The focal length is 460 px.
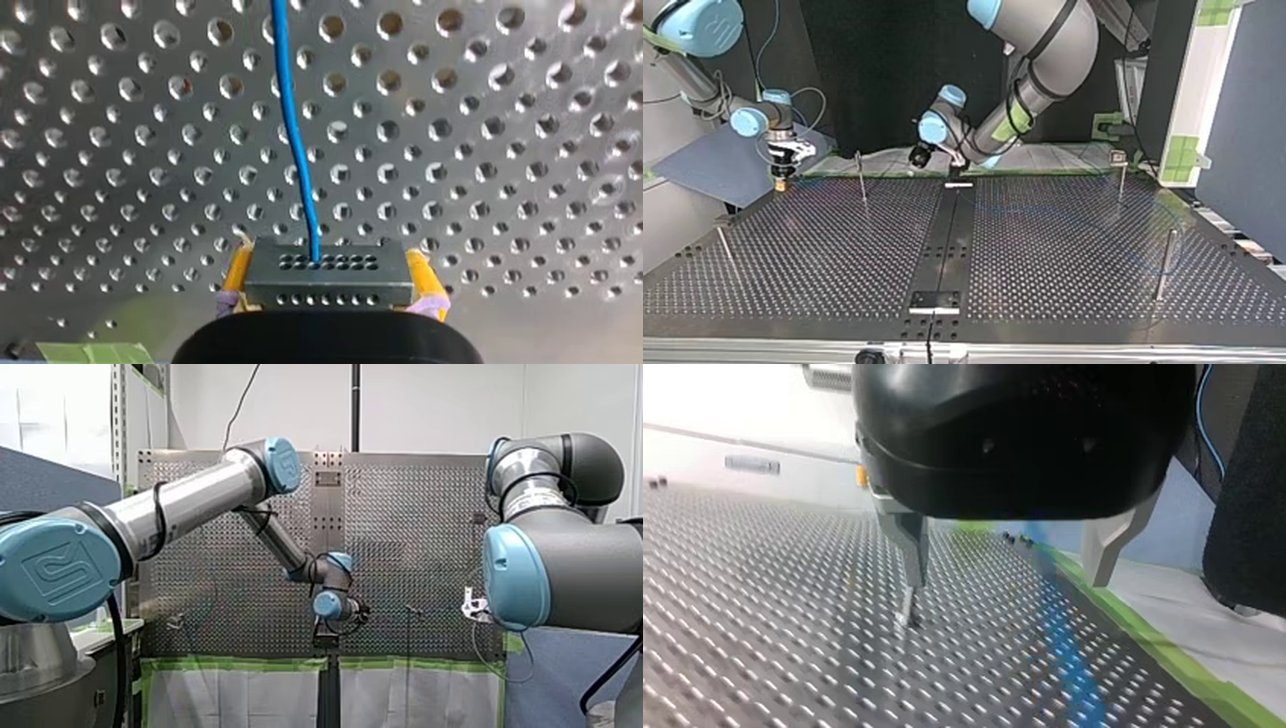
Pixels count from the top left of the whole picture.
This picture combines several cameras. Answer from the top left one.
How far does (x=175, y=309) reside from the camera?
25.5 centimetres

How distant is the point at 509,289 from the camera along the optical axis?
0.23m

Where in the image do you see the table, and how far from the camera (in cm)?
[494,152], 18.3 cm

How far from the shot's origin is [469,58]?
0.533 feet

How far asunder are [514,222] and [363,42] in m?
0.10

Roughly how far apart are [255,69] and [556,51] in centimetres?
10.7

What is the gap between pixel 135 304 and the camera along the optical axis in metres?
0.25

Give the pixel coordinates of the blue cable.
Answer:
[294, 136]

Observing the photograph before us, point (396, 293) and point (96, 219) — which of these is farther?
point (96, 219)

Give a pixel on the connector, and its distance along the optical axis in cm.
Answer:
(334,285), 10.3 cm

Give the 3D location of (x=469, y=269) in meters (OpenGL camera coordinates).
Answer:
(0.070, -0.036, -0.221)

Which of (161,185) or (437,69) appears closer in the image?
(437,69)

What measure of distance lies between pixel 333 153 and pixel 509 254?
98mm

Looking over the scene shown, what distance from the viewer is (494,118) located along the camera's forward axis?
0.18 metres

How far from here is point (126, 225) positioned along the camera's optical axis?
0.22 meters

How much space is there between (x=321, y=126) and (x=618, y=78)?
10.8 cm

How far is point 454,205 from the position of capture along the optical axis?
20.0cm

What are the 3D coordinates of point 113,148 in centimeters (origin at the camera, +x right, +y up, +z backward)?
(-9.0, 2.0, -19.5)

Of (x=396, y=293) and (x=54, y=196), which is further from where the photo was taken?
(x=54, y=196)

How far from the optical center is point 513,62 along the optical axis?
0.16 m
